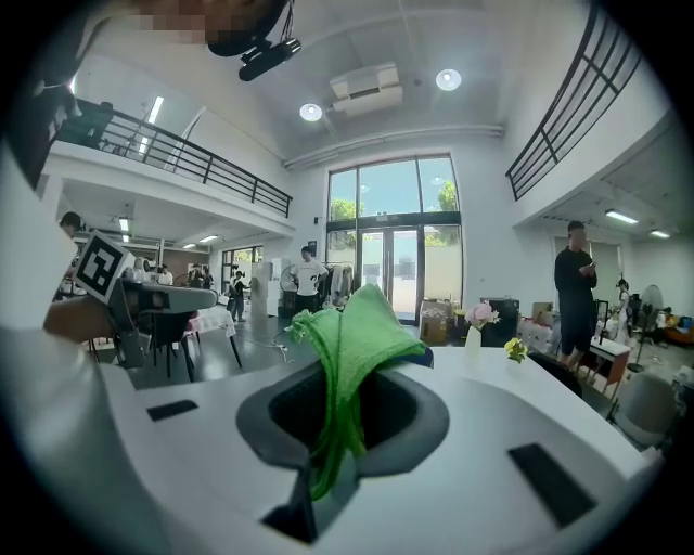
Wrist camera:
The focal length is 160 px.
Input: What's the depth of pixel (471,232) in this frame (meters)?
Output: Roughly 2.946 meters
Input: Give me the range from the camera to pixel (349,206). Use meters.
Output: Roughly 4.289 meters
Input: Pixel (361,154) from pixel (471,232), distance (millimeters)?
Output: Roughly 3418 millimeters
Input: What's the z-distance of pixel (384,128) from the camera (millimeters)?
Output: Roughly 3311 millimeters
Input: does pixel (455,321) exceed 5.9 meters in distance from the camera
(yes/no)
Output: No
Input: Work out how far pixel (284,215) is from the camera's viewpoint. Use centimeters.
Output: Roughly 451.9 centimeters
